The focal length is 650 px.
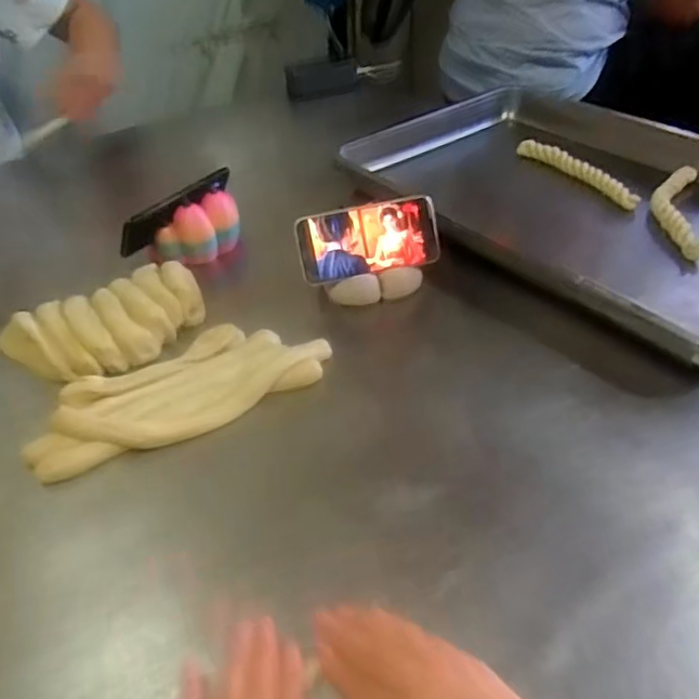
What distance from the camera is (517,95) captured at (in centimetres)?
107.4

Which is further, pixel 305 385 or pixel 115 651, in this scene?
pixel 305 385

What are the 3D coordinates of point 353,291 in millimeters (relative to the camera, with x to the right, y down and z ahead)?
(4, -64, 720)

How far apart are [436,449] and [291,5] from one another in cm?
155.2

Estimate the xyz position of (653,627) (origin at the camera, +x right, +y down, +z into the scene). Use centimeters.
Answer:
(20.2, 18.4, 43.4)

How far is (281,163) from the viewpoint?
3.416 feet

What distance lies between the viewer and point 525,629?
1.412 ft

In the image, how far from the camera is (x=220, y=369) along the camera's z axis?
62.6 centimetres

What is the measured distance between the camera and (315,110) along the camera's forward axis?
123.9 centimetres

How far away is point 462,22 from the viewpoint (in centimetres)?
138.6

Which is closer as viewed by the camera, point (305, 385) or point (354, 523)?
point (354, 523)

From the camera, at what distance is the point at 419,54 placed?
183.9cm

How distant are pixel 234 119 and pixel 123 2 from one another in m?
0.526

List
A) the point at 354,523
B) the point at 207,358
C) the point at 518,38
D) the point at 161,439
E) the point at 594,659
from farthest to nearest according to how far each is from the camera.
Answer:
the point at 518,38, the point at 207,358, the point at 161,439, the point at 354,523, the point at 594,659

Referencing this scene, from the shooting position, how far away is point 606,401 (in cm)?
59.2

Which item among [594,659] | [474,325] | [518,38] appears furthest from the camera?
[518,38]

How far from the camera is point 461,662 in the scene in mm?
380

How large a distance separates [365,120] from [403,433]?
2.800ft

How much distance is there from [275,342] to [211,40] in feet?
4.278

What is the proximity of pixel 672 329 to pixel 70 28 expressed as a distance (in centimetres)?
111.0

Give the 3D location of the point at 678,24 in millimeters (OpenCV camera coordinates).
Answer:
(665, -656, 1318)

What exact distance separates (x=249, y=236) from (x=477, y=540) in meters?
0.533
